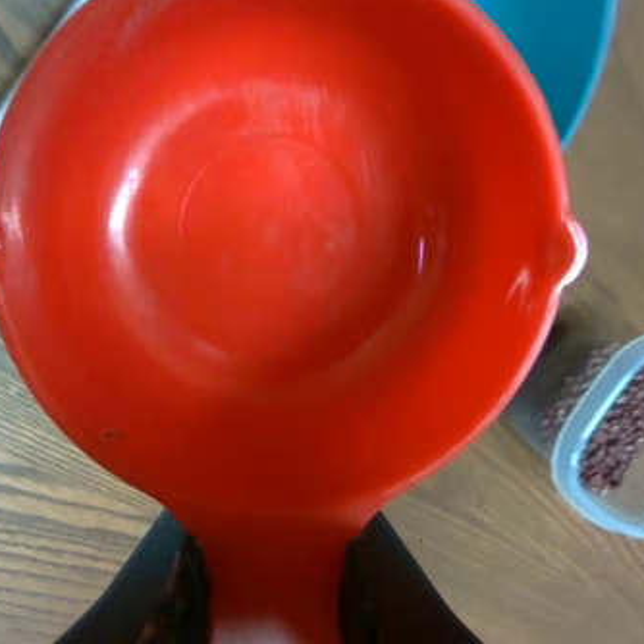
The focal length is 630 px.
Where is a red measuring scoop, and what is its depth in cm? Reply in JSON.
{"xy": [272, 240], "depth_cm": 9.5}
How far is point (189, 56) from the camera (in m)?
0.086
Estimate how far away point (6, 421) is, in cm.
28.8
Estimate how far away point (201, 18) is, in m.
0.082
